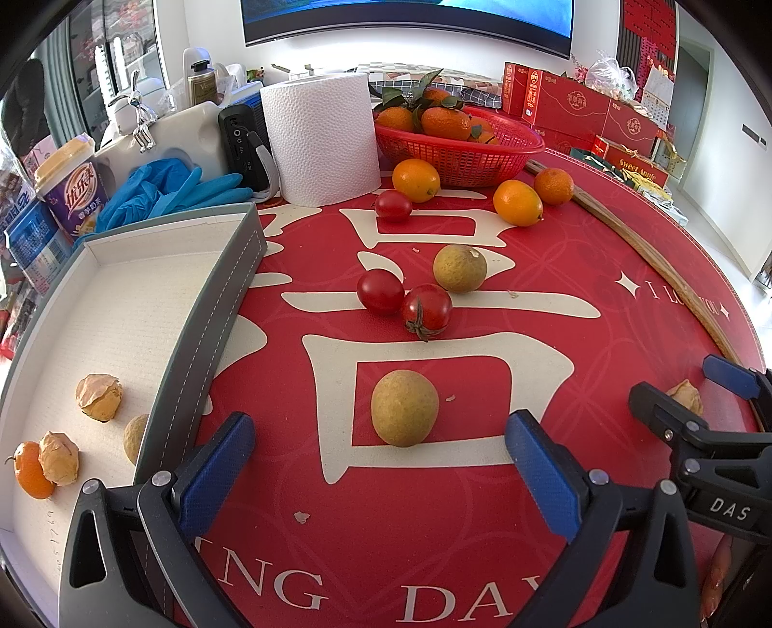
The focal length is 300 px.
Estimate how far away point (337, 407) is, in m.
0.12
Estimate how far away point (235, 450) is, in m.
0.09
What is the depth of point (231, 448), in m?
0.09
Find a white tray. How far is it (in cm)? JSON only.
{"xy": [135, 330], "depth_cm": 14.2}
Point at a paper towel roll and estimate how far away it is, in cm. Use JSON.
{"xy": [317, 119], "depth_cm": 15.6}
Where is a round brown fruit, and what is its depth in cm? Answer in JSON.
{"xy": [406, 402], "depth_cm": 9.6}
